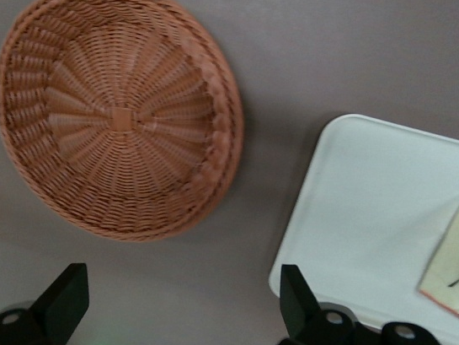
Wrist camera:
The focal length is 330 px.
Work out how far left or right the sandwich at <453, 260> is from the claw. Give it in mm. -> right: 310 millimetres
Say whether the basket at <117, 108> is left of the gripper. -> yes
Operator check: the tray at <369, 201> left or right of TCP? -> right
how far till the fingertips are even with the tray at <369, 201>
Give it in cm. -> 22.6 centimetres
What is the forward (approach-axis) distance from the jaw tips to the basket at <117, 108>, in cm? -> 25.3 centimetres
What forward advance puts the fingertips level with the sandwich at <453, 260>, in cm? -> 21.8 centimetres
